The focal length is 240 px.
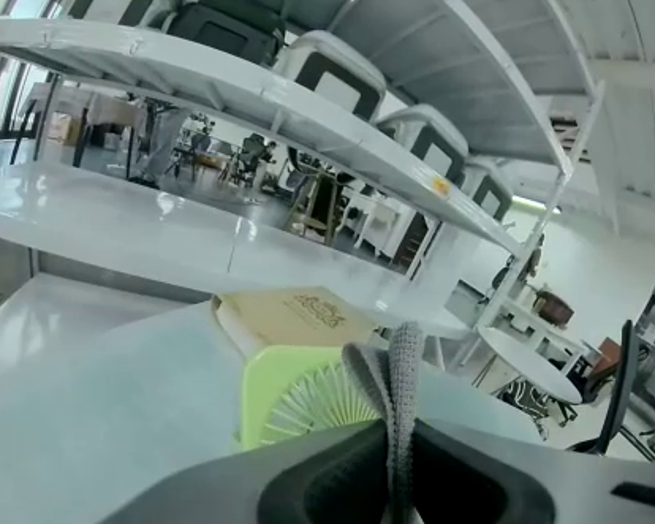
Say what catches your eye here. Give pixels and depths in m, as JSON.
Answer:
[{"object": "fan", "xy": [299, 396], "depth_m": 0.127}, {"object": "cloth", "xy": [401, 390], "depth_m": 0.082}]

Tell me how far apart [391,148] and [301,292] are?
365mm

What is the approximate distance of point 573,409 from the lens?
1.37 meters

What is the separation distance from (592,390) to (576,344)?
0.66 meters

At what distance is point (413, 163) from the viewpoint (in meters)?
0.54

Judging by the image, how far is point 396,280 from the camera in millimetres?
1182

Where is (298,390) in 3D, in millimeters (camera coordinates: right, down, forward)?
(-20, 72, 128)

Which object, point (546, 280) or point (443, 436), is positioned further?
point (546, 280)

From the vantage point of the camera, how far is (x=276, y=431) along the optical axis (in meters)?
0.11

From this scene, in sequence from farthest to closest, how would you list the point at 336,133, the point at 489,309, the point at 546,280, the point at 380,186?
1. the point at 546,280
2. the point at 380,186
3. the point at 489,309
4. the point at 336,133

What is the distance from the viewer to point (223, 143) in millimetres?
4765

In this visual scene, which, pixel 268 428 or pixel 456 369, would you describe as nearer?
pixel 268 428

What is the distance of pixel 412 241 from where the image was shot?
363.7 centimetres

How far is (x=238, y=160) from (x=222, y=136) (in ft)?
1.91

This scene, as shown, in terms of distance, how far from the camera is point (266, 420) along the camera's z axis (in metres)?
0.11

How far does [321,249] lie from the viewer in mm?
1127

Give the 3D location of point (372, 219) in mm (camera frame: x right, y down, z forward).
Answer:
(698, -697, 3831)

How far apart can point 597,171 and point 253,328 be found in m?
3.91
